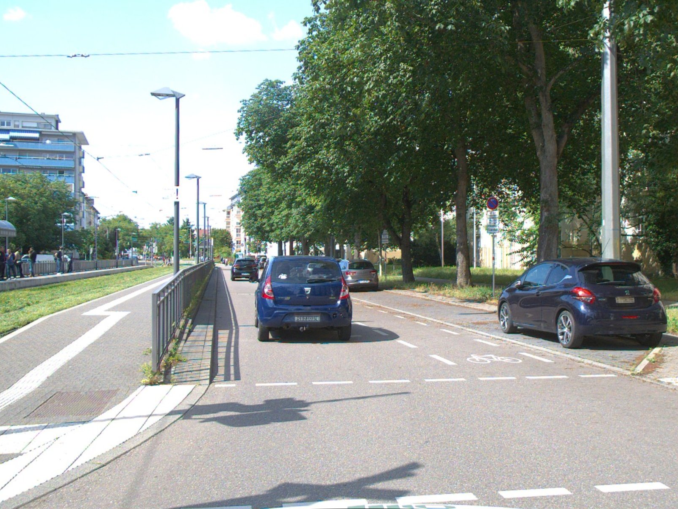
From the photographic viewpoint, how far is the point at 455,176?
2697 centimetres

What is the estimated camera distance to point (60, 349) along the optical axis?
1019 centimetres

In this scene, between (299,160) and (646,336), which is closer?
(646,336)

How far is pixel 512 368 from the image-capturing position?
30.0 feet

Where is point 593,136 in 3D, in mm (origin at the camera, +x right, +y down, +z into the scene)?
(8769, -3866, 23251)

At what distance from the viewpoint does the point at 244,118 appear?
31.8m

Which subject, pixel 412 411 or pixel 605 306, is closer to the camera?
pixel 412 411

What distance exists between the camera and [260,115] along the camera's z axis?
31.4 meters

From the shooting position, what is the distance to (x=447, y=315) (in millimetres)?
17817

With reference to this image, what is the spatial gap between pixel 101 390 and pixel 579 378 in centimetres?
567

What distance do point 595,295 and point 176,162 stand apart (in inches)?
342

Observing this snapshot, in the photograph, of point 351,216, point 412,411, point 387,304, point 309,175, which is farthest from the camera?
point 351,216

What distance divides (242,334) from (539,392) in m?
7.17

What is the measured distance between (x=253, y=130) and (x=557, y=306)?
22679 mm

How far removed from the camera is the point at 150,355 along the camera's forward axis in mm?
9650

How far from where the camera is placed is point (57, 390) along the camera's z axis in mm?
7784

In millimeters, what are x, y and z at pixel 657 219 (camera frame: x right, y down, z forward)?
(18259, -1915, 38506)

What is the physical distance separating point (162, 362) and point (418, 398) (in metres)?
3.21

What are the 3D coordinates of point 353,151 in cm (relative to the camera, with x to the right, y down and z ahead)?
(59, -397, 2756)

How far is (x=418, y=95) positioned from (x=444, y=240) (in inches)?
1999

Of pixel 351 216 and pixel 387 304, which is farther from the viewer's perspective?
pixel 351 216

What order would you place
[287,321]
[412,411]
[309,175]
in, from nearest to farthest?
[412,411], [287,321], [309,175]

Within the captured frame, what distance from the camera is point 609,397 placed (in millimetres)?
7272
